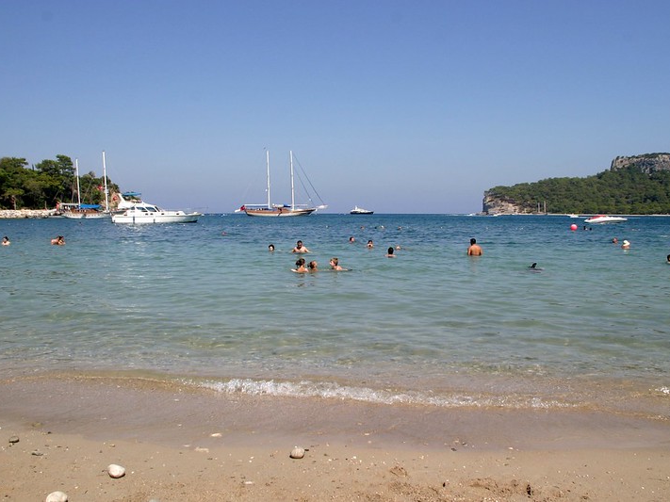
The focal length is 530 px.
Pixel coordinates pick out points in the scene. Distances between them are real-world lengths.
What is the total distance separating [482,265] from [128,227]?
173 ft

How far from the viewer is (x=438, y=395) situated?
241 inches

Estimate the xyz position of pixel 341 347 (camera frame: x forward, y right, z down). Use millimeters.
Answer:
(8320, 105, 1523)

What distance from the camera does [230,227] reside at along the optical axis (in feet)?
230

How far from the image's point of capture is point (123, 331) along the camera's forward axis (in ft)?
30.8

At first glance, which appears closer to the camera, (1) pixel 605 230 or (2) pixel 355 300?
(2) pixel 355 300

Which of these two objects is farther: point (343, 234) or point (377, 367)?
point (343, 234)

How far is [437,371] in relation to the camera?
277 inches

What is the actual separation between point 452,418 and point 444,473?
1215 mm

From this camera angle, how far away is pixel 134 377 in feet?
22.3

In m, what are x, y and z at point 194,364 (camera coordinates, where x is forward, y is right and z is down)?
(7.37, -1.97, 1.60)

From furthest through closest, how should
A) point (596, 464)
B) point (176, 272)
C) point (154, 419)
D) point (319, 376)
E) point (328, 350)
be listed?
point (176, 272)
point (328, 350)
point (319, 376)
point (154, 419)
point (596, 464)

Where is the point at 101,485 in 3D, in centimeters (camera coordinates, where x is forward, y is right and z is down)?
(406, -180, 181)

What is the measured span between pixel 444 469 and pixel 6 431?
13.6 ft

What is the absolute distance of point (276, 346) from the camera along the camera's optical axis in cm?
843

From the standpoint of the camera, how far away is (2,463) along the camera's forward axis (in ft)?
14.4

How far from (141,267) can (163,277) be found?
3.41 m

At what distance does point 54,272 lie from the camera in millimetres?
18583

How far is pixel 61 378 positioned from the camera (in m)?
6.78

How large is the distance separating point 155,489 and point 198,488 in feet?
1.04

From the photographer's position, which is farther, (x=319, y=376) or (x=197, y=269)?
(x=197, y=269)

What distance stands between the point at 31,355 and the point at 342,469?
19.0 ft

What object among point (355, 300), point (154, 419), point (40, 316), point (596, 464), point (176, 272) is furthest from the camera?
point (176, 272)
